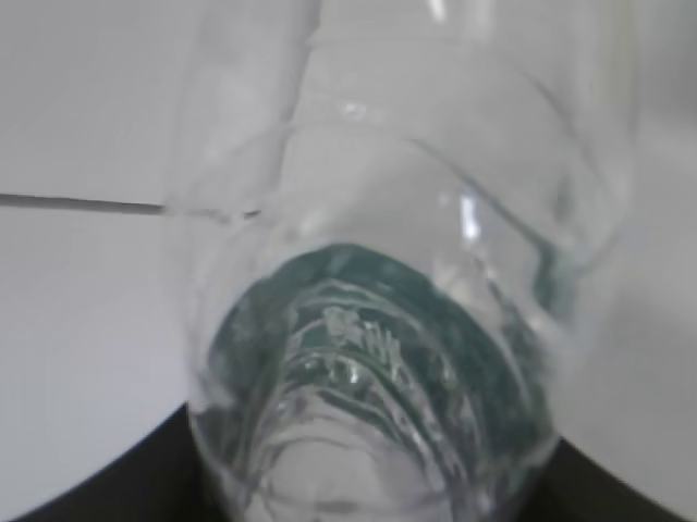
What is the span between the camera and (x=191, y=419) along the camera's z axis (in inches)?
3.59

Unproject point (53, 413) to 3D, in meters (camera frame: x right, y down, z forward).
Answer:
(-0.212, 0.123, 0.389)

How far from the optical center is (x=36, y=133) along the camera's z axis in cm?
31.5

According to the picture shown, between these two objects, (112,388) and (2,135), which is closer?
(2,135)

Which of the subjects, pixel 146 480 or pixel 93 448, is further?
pixel 93 448

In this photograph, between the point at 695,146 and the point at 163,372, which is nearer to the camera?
the point at 695,146

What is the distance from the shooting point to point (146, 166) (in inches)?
14.23

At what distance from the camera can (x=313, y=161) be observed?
312 mm

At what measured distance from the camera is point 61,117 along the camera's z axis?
1.055 ft

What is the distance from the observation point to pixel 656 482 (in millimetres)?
219

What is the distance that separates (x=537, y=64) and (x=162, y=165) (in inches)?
9.63

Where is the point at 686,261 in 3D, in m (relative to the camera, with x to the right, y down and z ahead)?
(0.133, 0.007, 0.213)

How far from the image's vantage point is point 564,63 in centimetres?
26.1

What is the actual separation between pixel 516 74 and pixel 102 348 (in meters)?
0.332

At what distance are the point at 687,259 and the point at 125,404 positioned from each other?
0.394 metres

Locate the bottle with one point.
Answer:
(382, 325)

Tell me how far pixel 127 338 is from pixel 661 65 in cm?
37.3

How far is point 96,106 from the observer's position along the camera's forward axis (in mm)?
332
